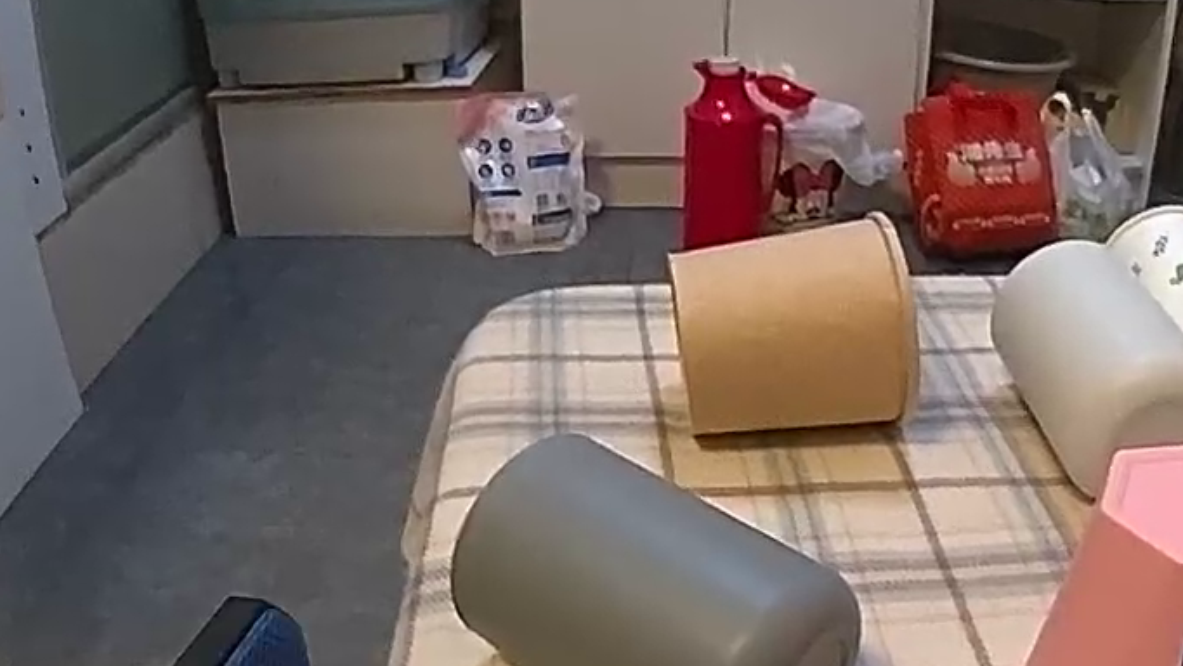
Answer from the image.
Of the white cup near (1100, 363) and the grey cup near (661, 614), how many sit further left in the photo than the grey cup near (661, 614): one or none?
none

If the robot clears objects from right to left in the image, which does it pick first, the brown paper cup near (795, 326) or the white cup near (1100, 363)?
the white cup

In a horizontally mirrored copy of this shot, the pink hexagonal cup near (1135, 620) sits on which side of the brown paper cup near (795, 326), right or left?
left

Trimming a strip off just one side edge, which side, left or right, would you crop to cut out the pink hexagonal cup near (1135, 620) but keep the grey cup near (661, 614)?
right

